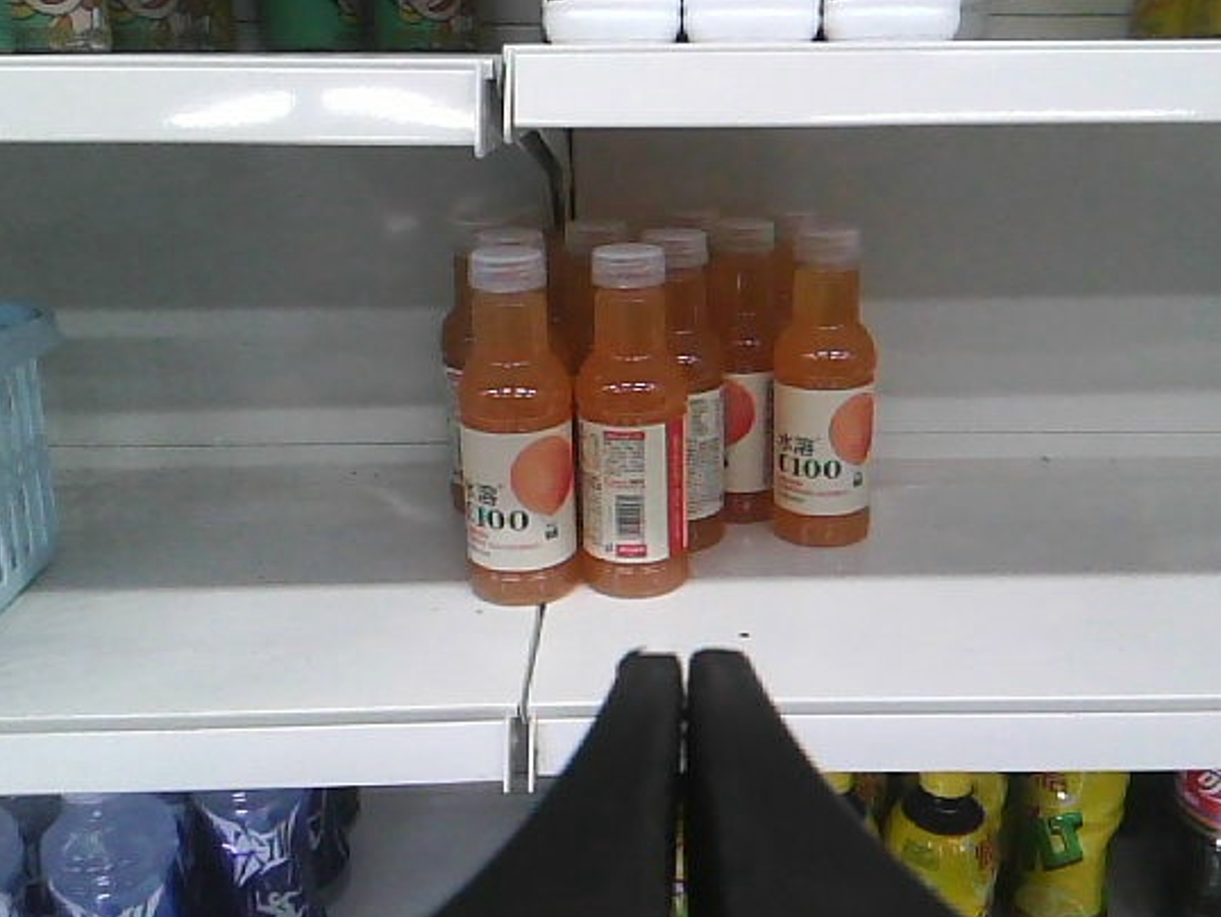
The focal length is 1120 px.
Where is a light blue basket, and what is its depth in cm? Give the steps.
Position in the image: (5, 470)
Edge pixels: (7, 305), (7, 602)
Size in the image = 602 - 305 = 297 px
Actual size ≈ 17.2 cm
Depth = focal length * actual size / size in the image = 1120 * 17.2 / 297 = 64.9 cm
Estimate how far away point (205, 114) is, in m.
0.435
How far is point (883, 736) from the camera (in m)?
0.542
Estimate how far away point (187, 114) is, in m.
0.435
